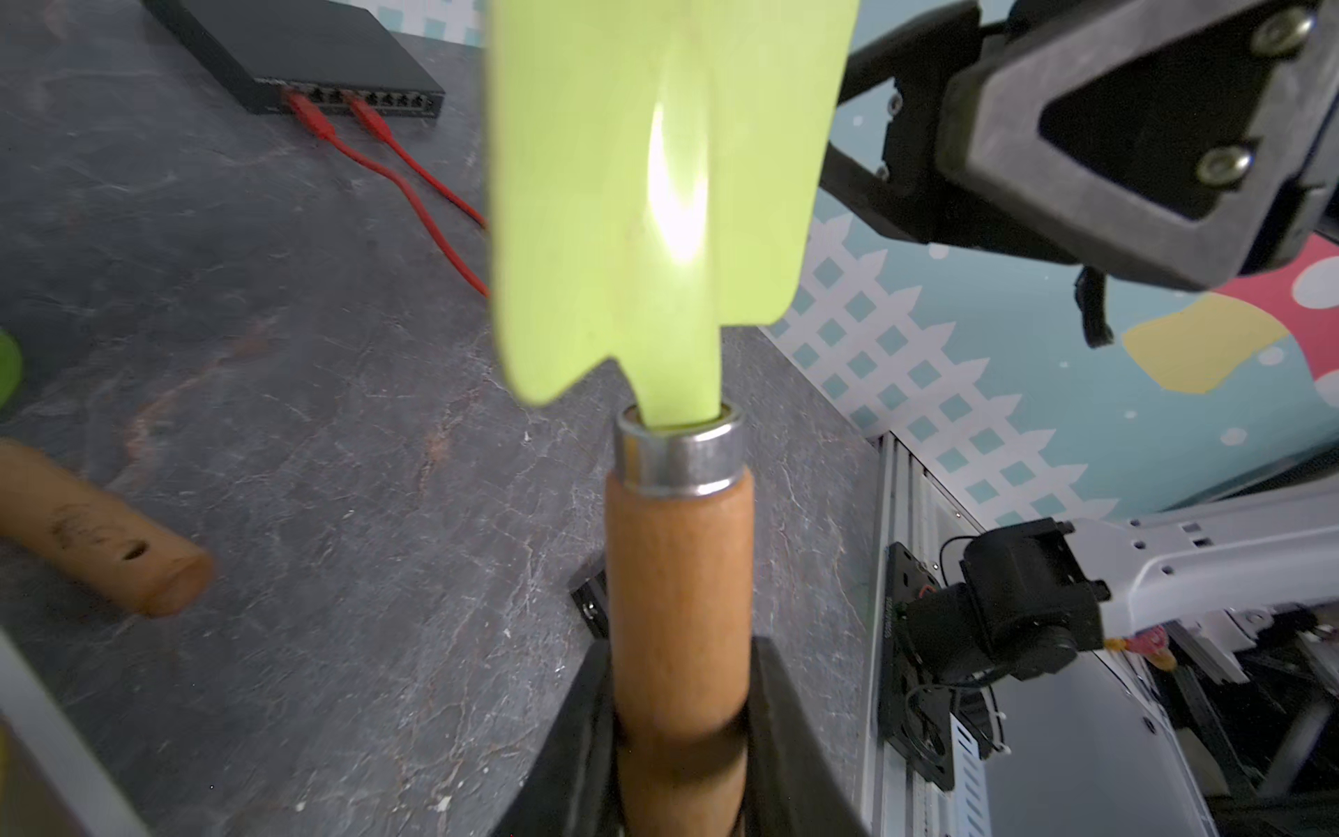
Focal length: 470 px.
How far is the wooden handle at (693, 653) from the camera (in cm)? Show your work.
Physical span: about 1.9 cm
Opposite edges: (611, 653), (749, 653)
Apparent span = 749 - 611 = 138 px
Depth = focal length * physical span / apparent span = 470 * 1.9 / 138 = 6.5 cm
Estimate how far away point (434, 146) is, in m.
0.418
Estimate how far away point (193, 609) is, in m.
0.174
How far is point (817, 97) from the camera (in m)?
0.061
